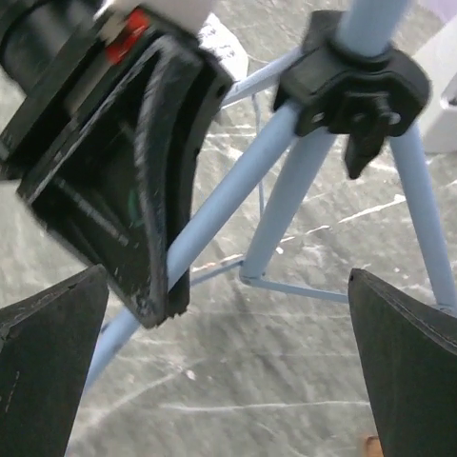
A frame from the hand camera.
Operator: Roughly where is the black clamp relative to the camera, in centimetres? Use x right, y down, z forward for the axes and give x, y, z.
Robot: (4.3, -4.8, 14.9)
